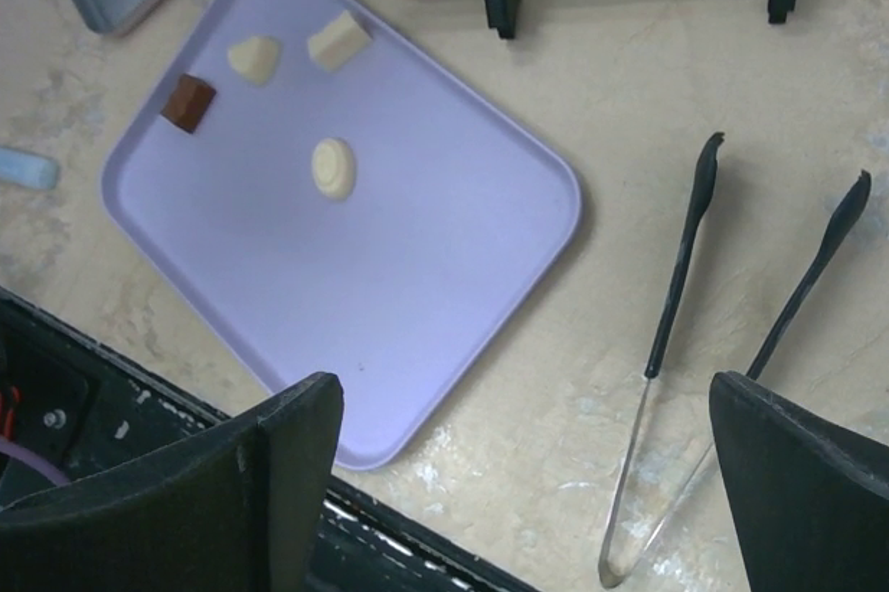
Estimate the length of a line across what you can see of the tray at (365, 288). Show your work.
True span ≈ 22.2 cm
Edge pixels: (220, 336), (435, 64)
Apparent span = √((435 - 220)² + (336 - 64)²) = 347 px
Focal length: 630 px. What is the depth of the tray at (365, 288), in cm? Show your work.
Depth = focal length × true span / apparent span = 630 × 22.2 / 347 = 40.3 cm
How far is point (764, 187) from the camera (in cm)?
32.4
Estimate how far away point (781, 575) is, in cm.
10.8
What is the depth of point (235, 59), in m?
0.408
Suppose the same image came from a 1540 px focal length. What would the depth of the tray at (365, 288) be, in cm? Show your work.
Depth = focal length × true span / apparent span = 1540 × 22.2 / 347 = 98.5 cm
